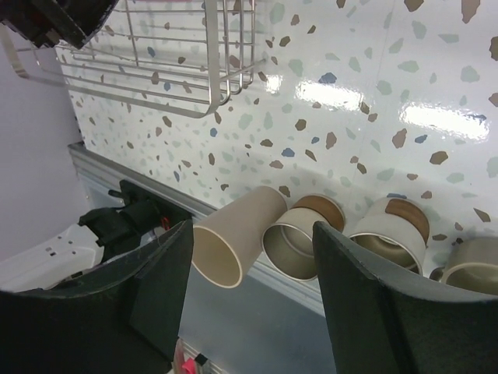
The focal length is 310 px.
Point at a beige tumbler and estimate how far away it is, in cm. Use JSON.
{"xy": [227, 238], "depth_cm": 32.5}
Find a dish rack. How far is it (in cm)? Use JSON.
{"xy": [180, 61], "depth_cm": 41.4}
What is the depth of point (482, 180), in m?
0.277
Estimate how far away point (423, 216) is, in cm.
31.2
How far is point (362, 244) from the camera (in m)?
0.342
